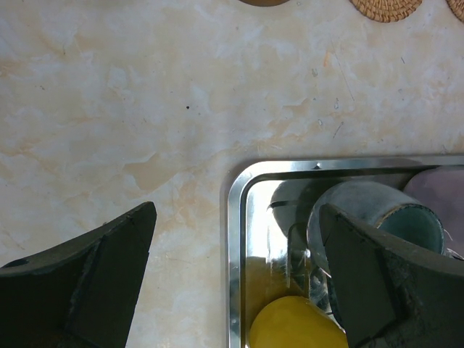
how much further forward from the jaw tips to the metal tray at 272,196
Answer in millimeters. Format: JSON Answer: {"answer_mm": 77}
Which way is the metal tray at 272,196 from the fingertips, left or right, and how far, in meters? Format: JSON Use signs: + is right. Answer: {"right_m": 0.03}
